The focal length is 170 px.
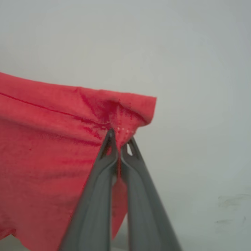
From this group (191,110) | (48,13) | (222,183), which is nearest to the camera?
(48,13)

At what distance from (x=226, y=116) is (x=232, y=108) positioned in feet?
0.07

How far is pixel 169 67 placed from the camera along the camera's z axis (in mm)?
337

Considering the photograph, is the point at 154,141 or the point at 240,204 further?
the point at 240,204

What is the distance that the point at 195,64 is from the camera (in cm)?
33.6

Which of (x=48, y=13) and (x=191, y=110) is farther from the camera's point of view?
(x=191, y=110)

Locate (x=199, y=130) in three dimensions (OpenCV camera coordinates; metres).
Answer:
(0.168, 0.010, 0.395)

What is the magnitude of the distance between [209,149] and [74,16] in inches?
16.06

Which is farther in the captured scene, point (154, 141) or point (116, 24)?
point (154, 141)

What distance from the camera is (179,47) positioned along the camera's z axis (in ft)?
1.06

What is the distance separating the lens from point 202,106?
370mm

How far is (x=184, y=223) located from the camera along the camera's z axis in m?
0.53

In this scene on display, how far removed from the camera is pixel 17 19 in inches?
11.99

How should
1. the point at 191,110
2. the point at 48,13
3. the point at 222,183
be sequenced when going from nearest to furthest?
1. the point at 48,13
2. the point at 191,110
3. the point at 222,183

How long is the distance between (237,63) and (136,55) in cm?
20.4

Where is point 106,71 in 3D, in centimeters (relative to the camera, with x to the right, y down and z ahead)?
(-3.8, -11.2, 34.3)

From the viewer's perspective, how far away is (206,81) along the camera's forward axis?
0.35 meters

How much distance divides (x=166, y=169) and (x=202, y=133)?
128mm

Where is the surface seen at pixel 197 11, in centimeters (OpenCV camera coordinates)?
(13.8, -21.8, 32.2)

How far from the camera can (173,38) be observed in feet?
1.04

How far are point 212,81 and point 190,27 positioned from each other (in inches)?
4.46

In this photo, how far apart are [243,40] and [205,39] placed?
0.282 feet

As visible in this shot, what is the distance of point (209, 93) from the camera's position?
14.04 inches
